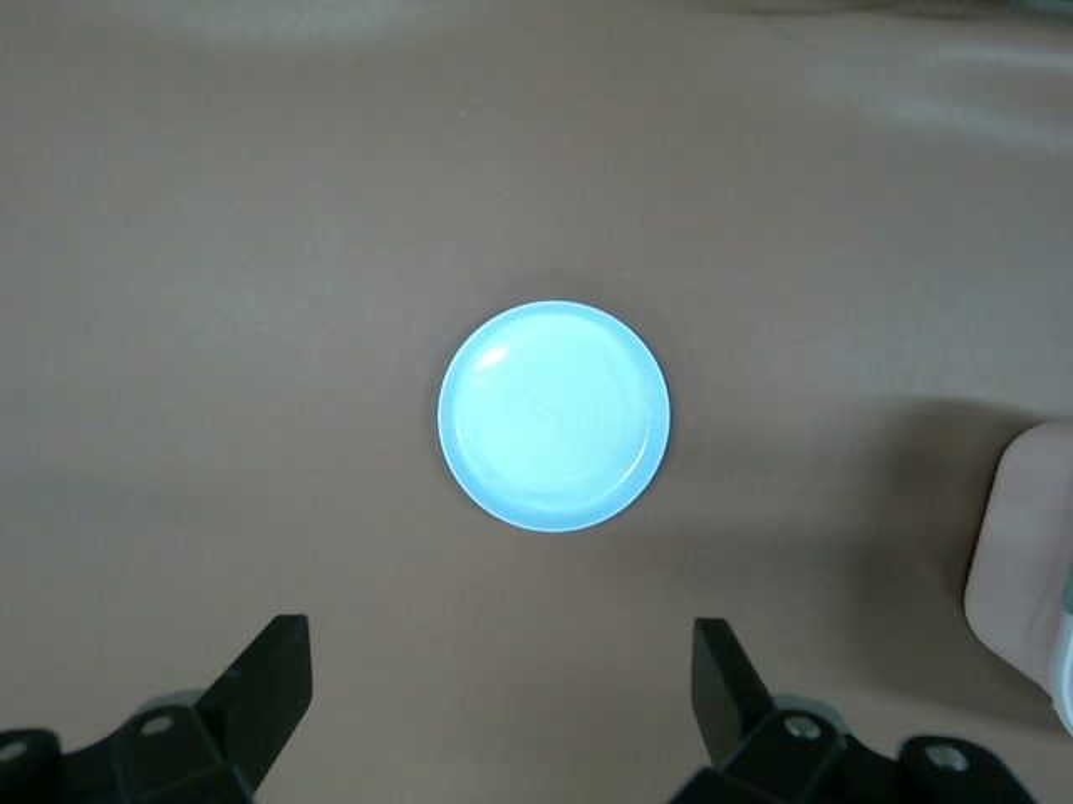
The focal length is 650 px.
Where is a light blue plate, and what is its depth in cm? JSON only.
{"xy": [554, 394], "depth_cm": 53.3}
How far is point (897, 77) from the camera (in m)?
0.522
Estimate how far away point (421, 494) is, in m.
0.543
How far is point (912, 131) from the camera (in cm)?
52.4
